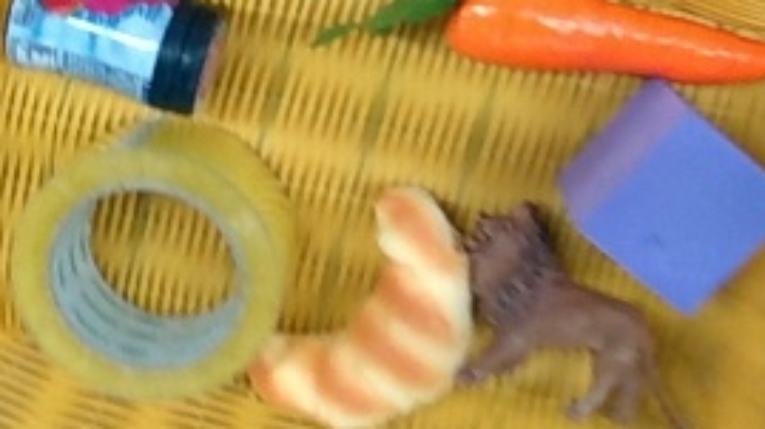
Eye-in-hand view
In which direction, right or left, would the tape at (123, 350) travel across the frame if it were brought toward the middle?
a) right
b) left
a)
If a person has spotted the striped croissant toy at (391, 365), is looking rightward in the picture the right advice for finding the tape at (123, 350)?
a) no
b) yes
a)
